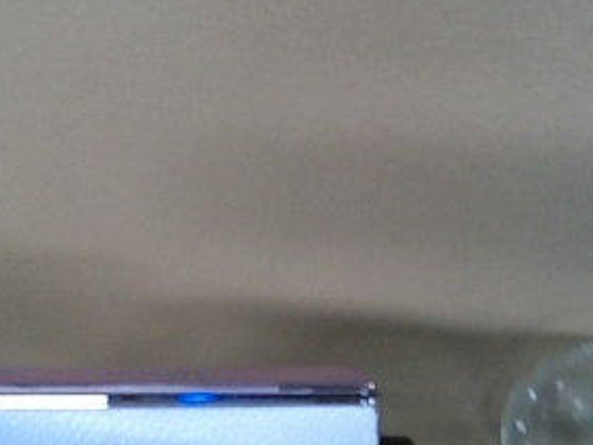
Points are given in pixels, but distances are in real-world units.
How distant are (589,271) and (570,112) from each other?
49 mm

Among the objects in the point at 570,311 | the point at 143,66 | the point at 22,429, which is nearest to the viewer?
the point at 22,429

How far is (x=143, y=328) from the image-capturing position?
0.814 ft

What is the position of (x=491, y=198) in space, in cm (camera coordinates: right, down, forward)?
(5.8, -0.8, 24.9)

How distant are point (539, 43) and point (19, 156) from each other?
0.512 ft

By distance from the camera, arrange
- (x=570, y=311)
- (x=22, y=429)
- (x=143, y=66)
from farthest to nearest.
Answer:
1. (x=570, y=311)
2. (x=143, y=66)
3. (x=22, y=429)

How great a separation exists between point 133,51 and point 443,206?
10.3 centimetres

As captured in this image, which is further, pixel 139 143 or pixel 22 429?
pixel 139 143

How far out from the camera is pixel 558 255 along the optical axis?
0.25 metres

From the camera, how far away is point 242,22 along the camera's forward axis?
231 millimetres

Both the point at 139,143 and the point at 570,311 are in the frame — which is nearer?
the point at 139,143

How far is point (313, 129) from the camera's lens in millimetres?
239

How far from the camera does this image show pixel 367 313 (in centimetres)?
25.3

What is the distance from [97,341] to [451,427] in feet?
0.37

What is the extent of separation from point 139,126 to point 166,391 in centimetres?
11.6

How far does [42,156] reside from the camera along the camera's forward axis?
0.769 feet

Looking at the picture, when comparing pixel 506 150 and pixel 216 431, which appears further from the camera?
pixel 506 150

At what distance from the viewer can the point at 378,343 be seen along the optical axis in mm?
256

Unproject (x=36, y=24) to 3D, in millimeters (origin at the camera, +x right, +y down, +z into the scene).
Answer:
(-75, -57, 226)

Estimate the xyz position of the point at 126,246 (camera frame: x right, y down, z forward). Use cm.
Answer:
(-5.1, 0.7, 24.2)

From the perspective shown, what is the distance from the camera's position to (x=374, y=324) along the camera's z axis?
254 mm

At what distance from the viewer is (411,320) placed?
0.26m

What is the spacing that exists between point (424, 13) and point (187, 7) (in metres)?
0.07
